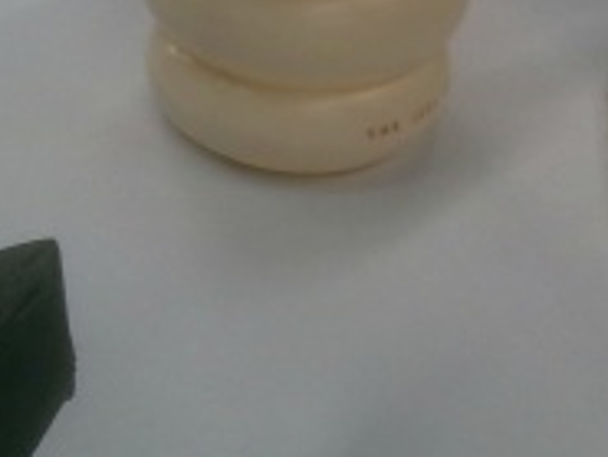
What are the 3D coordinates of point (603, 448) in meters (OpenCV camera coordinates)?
(0.072, 0.053, 0.169)

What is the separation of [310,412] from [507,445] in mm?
47

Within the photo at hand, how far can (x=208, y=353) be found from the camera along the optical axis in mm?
181

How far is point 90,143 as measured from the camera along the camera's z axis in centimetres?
23.5

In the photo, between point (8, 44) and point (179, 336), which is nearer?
point (179, 336)

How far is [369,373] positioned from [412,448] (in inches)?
0.87

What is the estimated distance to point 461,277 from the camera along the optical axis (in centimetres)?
20.5

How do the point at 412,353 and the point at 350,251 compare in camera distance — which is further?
the point at 350,251

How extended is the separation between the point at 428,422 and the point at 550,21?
218 mm

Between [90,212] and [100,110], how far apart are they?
51mm

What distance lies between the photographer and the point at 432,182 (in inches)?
9.18

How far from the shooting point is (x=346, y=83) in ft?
0.66

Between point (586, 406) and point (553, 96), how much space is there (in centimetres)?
13.9

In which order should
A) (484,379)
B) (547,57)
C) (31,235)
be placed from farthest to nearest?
(547,57), (31,235), (484,379)

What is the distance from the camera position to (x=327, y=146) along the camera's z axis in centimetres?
21.3

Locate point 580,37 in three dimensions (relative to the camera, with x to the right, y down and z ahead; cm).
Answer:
(12.1, -8.3, 30.9)

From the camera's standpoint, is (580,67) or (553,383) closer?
(553,383)

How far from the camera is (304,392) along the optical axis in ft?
0.57

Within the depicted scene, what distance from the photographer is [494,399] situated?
177 mm

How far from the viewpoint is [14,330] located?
0.08 meters

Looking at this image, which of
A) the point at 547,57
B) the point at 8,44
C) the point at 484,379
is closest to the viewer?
the point at 484,379

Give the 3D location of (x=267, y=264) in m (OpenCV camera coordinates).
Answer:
(-0.010, 0.010, 0.203)

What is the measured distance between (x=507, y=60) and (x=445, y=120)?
0.06 metres
